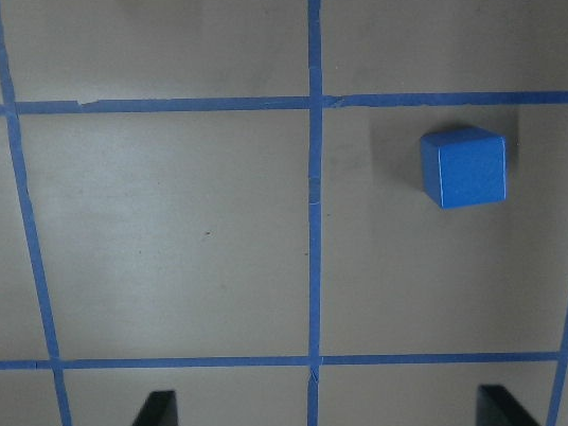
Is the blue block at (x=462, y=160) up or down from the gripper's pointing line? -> up
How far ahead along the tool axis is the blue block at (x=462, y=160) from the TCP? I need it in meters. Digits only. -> 0.21
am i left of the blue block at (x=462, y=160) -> Yes
